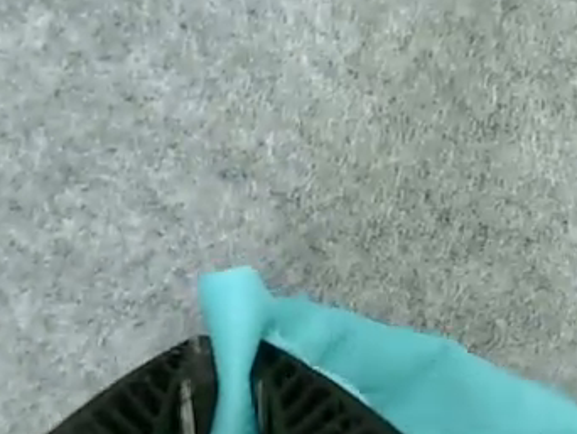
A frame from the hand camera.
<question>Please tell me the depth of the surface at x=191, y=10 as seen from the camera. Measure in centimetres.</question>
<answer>14.3 centimetres</answer>
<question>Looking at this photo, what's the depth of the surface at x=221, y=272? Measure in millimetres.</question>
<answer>137 millimetres</answer>
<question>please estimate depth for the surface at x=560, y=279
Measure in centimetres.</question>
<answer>16.6 centimetres</answer>
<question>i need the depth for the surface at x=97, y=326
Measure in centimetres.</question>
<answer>13.6 centimetres</answer>
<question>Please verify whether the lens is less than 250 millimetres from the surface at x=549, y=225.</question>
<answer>yes</answer>
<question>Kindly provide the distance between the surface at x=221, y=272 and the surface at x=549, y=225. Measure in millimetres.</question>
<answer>73 millimetres</answer>
